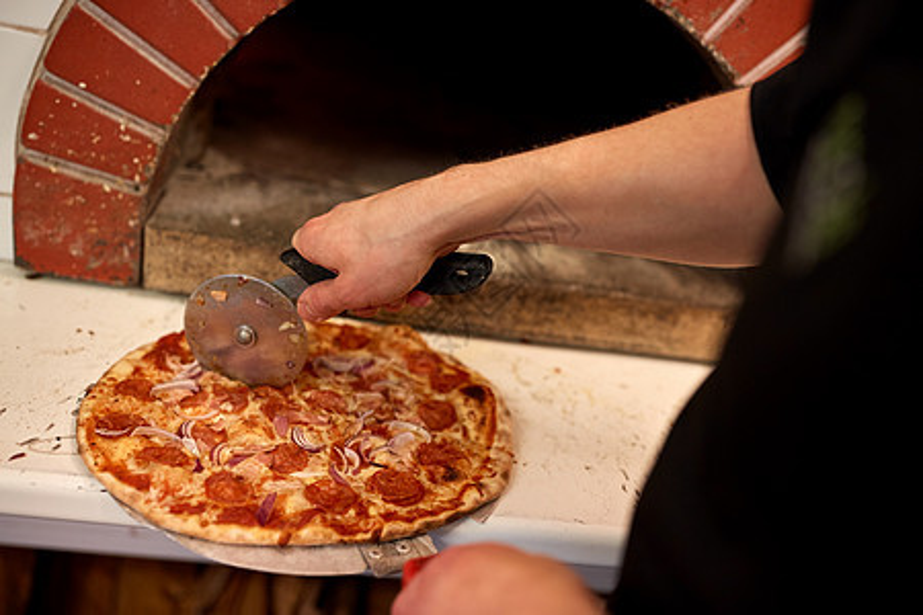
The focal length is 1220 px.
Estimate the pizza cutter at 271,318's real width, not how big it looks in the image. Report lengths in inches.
3.6
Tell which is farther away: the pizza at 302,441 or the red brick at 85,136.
red brick
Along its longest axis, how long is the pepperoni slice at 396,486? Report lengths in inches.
1.6
